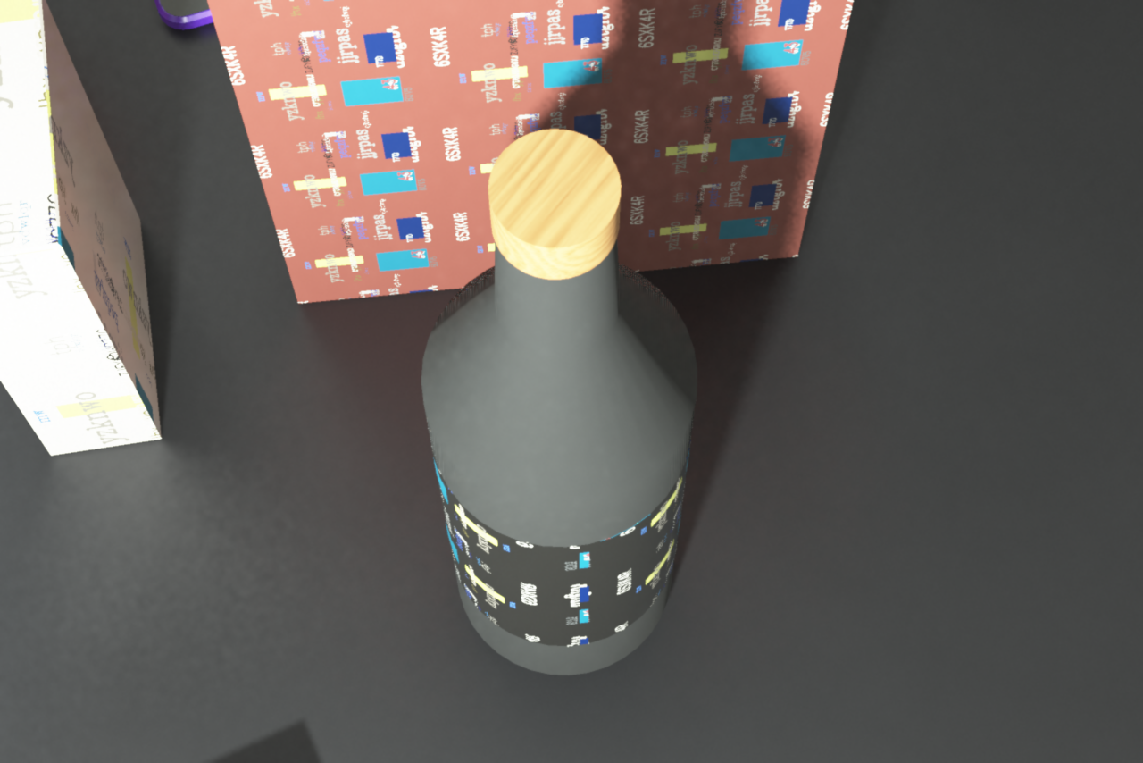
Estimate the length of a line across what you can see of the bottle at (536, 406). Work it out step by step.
True size: about 7.4 cm
Opposite edges: (427, 426), (696, 377)
Size in pixels = sqrt((696 - 427)^2 + (426 - 377)^2) = 273 px
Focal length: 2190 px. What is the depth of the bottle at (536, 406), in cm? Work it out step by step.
Distance from the camera = focal length * true size / size in pixels = 2190 * 7.4 / 273 = 59.4 cm
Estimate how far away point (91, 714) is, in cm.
75.8
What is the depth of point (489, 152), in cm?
71.7
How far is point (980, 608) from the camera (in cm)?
77.0
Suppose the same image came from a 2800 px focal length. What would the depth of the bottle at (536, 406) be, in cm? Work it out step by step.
Distance from the camera = focal length * true size / size in pixels = 2800 * 7.4 / 273 = 75.9 cm
